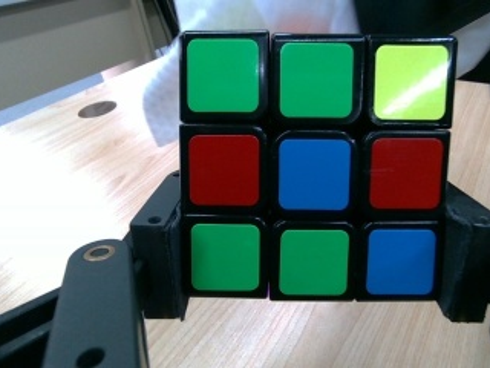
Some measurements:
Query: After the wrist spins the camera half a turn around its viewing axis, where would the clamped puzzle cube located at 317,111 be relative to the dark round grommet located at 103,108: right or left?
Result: Left
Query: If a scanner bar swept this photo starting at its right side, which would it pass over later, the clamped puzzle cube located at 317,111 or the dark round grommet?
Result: The dark round grommet
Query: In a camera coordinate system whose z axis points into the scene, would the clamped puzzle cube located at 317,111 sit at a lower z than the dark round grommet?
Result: Yes
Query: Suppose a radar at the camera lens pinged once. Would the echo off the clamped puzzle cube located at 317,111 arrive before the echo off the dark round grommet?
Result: Yes
